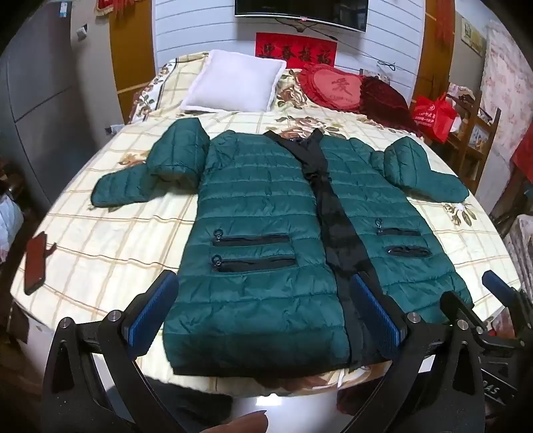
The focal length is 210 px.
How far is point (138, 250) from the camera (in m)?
0.29
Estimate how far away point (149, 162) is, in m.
0.33
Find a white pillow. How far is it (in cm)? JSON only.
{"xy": [234, 82], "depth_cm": 74.4}
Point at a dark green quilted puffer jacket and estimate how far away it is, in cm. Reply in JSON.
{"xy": [256, 308], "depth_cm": 20.9}
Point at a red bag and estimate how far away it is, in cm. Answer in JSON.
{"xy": [424, 115], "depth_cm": 94.4}
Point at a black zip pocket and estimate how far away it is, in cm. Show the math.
Position in the image: (243, 265)
Endpoints: (212, 263), (294, 264)
Apparent size = √((294 − 212)² + (264 − 263)²) = 82 px
Real size ≈ 10.4 cm
Distance = focal length × real size ÷ apparent size = 210 × 10.4 ÷ 82 = 26.6 cm
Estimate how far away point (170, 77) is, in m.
0.78
